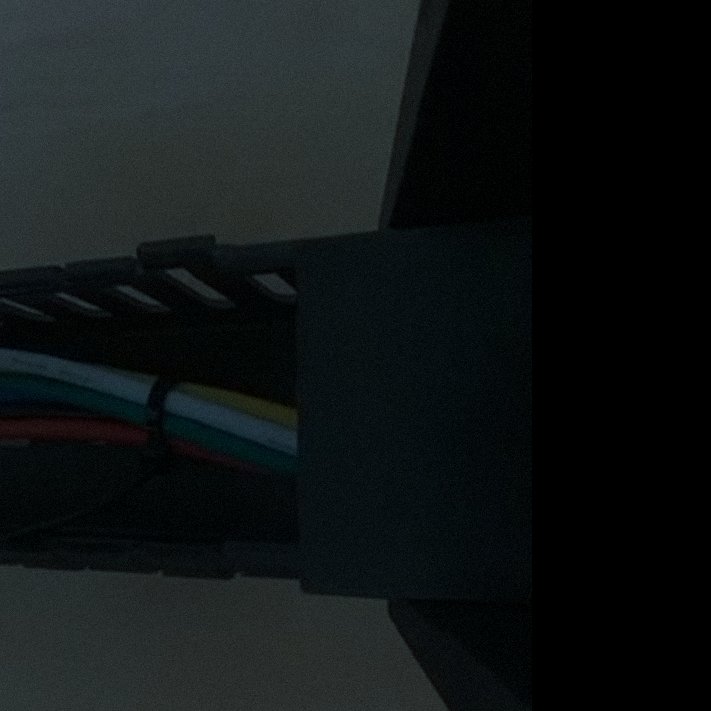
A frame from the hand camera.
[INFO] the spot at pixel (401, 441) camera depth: 93 mm
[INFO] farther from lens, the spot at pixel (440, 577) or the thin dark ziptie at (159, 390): The thin dark ziptie at (159, 390)
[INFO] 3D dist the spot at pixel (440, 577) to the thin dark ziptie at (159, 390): 69 mm
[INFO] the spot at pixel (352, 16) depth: 160 mm
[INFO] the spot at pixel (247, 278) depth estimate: 127 mm
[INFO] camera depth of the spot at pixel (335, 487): 95 mm
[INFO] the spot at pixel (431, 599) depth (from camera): 89 mm
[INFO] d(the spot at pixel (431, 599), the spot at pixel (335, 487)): 19 mm
